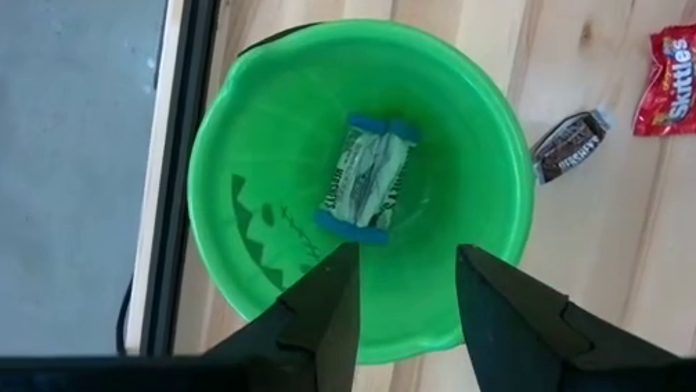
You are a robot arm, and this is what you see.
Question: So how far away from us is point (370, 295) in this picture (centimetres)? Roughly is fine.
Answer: Close to 28 centimetres.

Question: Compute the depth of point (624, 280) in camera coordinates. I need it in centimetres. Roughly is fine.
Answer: Estimated at 33 centimetres.

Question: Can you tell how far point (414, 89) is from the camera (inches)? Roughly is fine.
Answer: Depth: 10 inches.

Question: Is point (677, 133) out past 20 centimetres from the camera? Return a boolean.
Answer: True

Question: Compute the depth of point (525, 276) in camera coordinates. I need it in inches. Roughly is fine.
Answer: About 3 inches from the camera.

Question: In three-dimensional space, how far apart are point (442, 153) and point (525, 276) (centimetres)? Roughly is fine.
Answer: They're about 23 centimetres apart.

